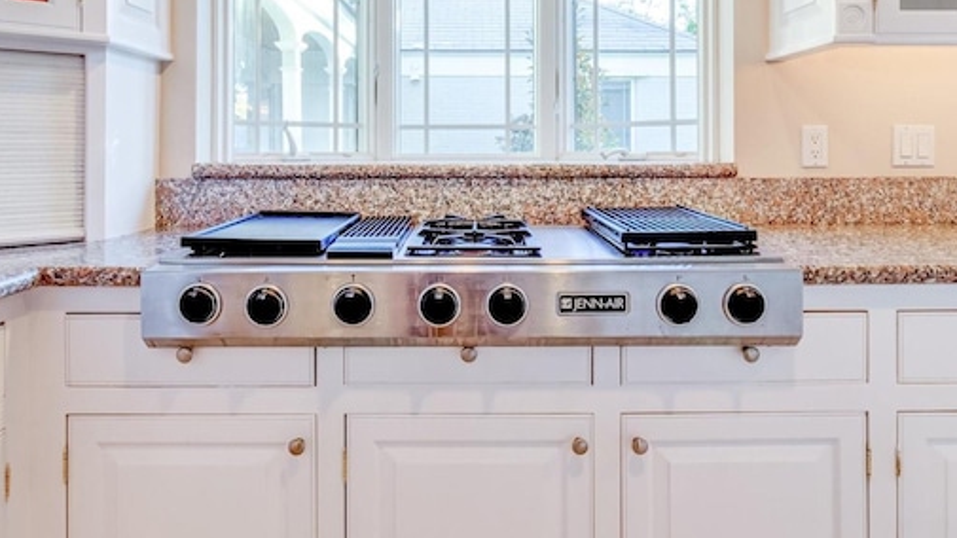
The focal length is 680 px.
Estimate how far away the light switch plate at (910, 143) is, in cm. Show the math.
Endpoints: (891, 145), (935, 145)
True size ≈ 11.5 cm
Size in the image = 935 - 891 = 44 px
Distance = focal length * true size / size in the image = 680 * 11.5 / 44 = 177.7 cm
